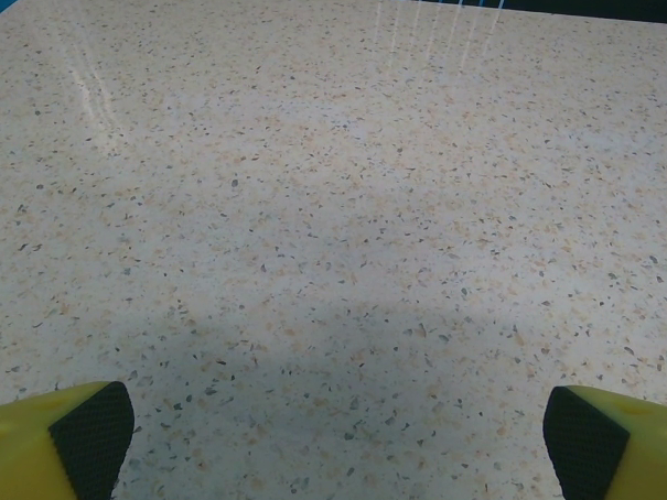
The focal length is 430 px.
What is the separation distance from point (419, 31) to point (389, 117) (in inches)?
4.77

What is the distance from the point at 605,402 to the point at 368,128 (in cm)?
21.0

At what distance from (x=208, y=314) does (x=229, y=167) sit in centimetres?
9.1

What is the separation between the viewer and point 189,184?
22.5 cm

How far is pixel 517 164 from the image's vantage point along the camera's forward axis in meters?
0.246

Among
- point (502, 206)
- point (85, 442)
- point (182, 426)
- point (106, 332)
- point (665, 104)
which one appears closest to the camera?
point (85, 442)

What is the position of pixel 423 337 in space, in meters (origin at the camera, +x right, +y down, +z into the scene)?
(0.037, 0.036, 0.177)

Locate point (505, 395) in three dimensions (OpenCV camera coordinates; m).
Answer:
(0.066, 0.056, 0.164)

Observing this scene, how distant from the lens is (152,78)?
0.284m

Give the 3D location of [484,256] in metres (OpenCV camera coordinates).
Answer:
(0.072, 0.003, 0.204)

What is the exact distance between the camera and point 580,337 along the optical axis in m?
0.180

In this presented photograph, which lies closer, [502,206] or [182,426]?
[182,426]

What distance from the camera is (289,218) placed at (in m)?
0.214

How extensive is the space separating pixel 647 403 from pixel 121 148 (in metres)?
0.256

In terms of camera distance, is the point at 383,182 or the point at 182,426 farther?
the point at 383,182

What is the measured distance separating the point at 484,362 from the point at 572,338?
4.2 cm

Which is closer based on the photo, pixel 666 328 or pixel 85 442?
pixel 85 442

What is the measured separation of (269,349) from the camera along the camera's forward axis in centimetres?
17.1

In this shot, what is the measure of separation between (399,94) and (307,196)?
113mm

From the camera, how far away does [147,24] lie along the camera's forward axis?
32.9 cm

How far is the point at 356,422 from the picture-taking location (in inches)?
6.12

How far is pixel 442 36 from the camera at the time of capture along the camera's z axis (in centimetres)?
33.6

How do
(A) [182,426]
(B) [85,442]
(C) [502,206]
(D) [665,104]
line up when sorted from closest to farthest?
1. (B) [85,442]
2. (A) [182,426]
3. (C) [502,206]
4. (D) [665,104]
